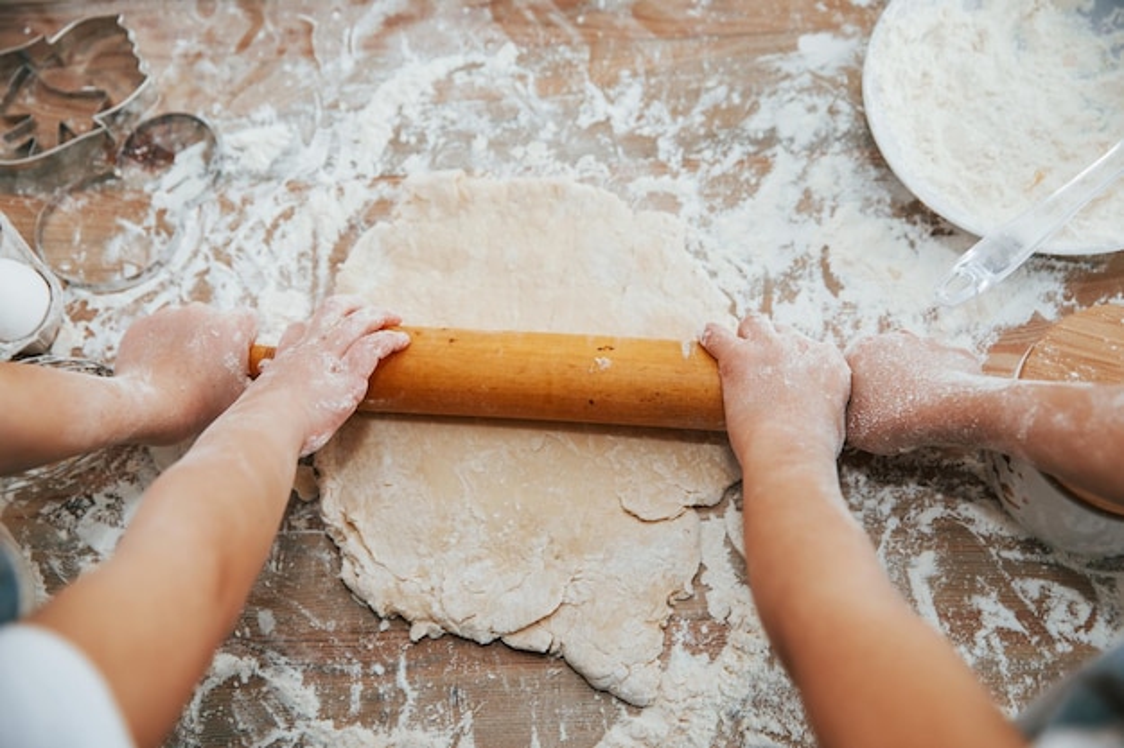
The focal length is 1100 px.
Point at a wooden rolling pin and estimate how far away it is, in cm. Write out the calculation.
Position in the image: (548, 377)
Endpoints: (250, 366), (720, 388)
Apparent size = √((720 - 250)² + (388 - 366)²) = 471 px
True size ≈ 25.7 cm
Depth = focal length × true size / apparent size = 1100 × 25.7 / 471 = 60.0 cm
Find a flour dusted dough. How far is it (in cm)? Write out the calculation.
Position in the image: (528, 485)
Endpoints: (514, 180), (539, 650)
Apparent size = √((539 - 514)² + (650 - 180)²) = 471 px
True size ≈ 26.7 cm
Depth = focal length × true size / apparent size = 1100 × 26.7 / 471 = 62.4 cm
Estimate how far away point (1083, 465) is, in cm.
52.5
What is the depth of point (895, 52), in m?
0.69
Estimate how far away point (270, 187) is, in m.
0.72
